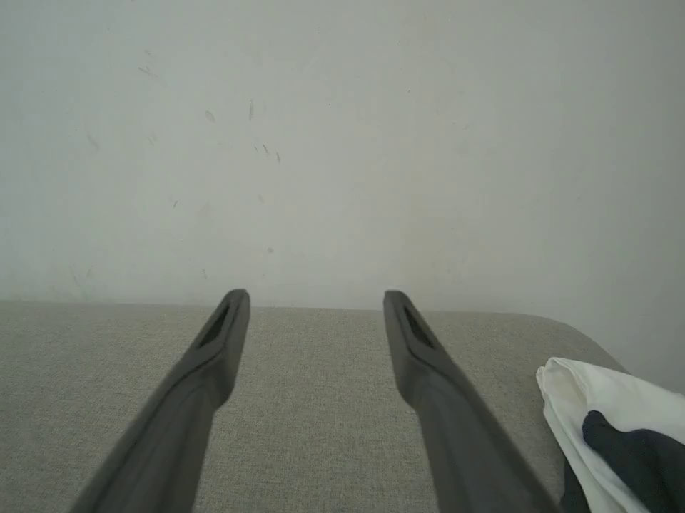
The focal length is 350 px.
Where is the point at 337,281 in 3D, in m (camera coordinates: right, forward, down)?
(-0.008, 0.604, 0.043)

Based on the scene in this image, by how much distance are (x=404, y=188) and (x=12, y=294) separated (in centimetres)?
79.5

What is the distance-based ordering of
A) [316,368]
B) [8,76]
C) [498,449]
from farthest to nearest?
[8,76]
[316,368]
[498,449]

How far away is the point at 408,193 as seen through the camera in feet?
1.757

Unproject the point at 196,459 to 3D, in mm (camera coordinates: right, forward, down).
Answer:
(-28, 66, 40)

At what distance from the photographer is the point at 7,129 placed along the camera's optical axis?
1.685 ft

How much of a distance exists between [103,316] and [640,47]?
0.771m

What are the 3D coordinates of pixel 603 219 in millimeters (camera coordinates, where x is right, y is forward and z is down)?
(386, 538, -55)

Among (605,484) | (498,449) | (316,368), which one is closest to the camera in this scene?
(498,449)

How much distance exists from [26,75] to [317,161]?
1.503 ft

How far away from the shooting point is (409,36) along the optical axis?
45.0 cm

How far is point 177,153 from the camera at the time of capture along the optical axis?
0.520 meters

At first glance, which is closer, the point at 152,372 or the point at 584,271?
the point at 152,372

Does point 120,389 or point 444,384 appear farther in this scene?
point 120,389

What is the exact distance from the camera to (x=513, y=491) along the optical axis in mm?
54

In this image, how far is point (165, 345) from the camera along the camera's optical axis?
38.0 centimetres

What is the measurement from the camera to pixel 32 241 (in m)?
0.602

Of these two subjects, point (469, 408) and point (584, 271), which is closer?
point (469, 408)

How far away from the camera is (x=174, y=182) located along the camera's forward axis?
540 millimetres

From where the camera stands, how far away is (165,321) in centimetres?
43.2

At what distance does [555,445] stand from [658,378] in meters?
0.551

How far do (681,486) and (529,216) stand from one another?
1.331 ft

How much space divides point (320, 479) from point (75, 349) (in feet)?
1.017
